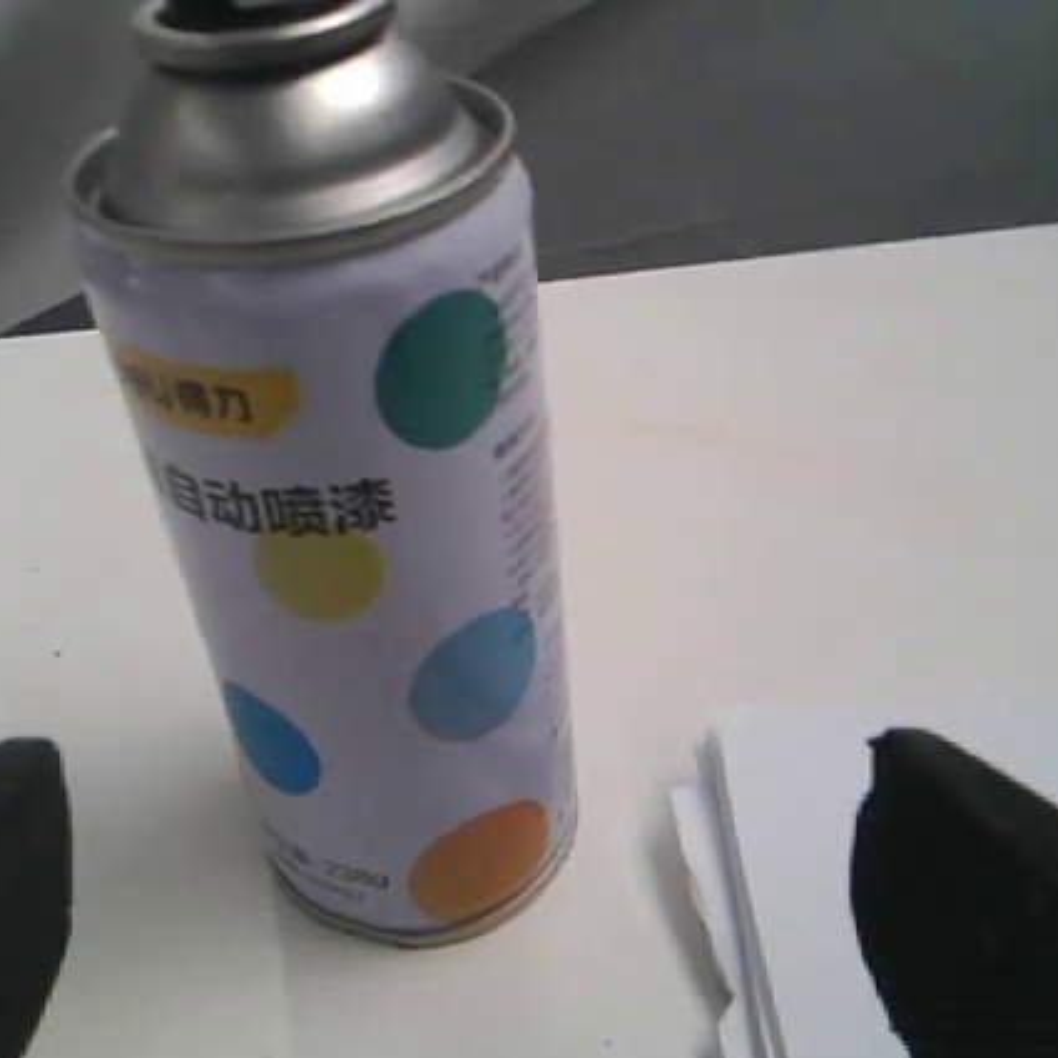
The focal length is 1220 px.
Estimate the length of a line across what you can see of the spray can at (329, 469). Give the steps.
True size ≈ 5.4 cm
Edges: (153, 484), (547, 452)
Size in pixels = √((547 − 153)² + (484 − 452)²) = 395 px
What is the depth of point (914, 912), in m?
0.10
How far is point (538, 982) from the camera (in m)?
0.20
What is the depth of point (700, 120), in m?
0.65
